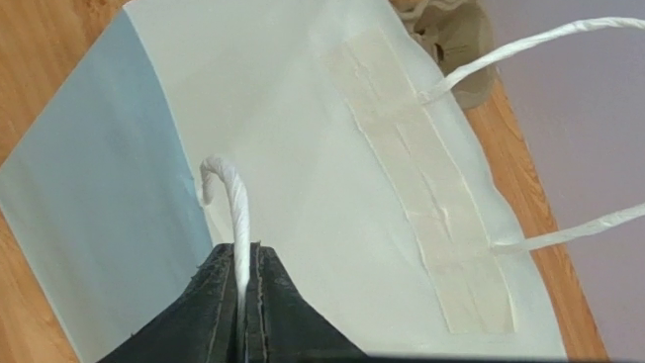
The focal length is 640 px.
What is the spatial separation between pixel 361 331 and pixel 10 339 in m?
0.252

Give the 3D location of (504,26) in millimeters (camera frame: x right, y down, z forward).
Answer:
(194, -169, 721)

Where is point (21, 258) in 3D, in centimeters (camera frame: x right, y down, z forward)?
(-20.0, 5.1, 40.2)

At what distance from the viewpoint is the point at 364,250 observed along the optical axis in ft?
0.903

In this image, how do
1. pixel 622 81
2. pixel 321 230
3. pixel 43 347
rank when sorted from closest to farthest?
pixel 321 230
pixel 43 347
pixel 622 81

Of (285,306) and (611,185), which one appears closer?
(285,306)

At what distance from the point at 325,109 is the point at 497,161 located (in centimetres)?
47.5

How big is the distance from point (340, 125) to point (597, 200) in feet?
1.688

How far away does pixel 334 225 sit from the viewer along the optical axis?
268 mm

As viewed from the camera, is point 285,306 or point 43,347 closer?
point 285,306

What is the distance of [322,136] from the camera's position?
0.268 metres

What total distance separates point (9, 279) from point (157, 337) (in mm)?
361

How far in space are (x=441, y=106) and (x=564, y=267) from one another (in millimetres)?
512

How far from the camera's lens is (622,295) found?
0.717 meters

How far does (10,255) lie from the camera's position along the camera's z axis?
398mm

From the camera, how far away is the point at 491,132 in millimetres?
714

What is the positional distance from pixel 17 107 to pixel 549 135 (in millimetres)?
544

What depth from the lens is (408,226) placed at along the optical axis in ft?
0.960

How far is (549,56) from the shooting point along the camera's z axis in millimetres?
695

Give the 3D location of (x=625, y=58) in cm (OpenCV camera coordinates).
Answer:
(28.4, -11.6, 64.2)

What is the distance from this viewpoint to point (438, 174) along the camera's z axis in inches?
11.47

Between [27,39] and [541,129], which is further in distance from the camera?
[541,129]

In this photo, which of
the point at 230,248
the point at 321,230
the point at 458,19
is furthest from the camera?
the point at 458,19
